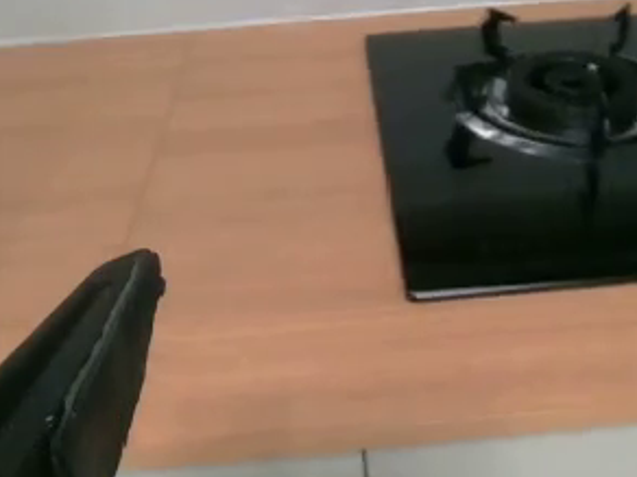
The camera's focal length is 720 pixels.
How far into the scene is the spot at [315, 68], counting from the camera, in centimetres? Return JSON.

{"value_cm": 73.9}

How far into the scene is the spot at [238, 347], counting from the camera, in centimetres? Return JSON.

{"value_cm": 44.6}

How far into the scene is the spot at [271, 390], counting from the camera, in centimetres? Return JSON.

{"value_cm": 41.8}

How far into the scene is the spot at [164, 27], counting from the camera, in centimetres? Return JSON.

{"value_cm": 85.7}

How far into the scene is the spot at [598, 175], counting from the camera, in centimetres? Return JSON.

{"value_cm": 55.2}

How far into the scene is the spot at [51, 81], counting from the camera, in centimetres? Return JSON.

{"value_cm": 76.5}

